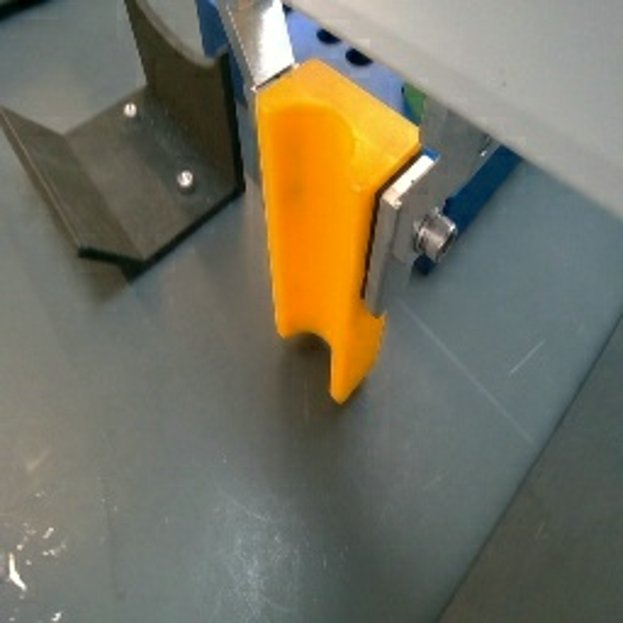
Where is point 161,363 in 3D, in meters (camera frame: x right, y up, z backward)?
(-0.078, -0.020, -0.208)

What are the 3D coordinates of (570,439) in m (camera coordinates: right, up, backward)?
(0.125, -0.044, -0.177)

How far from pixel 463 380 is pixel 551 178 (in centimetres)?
15.0

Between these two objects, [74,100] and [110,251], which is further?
[74,100]

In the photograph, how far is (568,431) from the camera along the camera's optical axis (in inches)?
7.07

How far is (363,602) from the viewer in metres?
0.162

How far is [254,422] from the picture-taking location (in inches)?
7.66

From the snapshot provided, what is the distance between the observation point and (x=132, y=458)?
0.186 meters

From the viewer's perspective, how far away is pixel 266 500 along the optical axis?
0.586ft

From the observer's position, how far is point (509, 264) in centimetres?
23.8

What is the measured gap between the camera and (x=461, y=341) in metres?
0.215

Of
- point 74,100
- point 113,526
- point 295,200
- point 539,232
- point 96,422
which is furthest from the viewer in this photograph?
point 74,100

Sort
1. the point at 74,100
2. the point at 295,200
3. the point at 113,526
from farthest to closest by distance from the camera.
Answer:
the point at 74,100
the point at 113,526
the point at 295,200

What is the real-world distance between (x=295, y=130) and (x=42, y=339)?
0.178 m

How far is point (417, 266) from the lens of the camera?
23.5 centimetres

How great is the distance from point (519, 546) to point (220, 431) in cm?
13.9

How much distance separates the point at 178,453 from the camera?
0.615ft

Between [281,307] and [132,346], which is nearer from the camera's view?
[281,307]

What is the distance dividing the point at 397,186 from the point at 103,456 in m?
0.169

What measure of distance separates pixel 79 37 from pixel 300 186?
0.324 m

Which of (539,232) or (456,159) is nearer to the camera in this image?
(456,159)

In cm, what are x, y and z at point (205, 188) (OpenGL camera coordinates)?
(-6.6, 6.3, -25.4)

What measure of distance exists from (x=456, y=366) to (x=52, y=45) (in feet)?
1.284
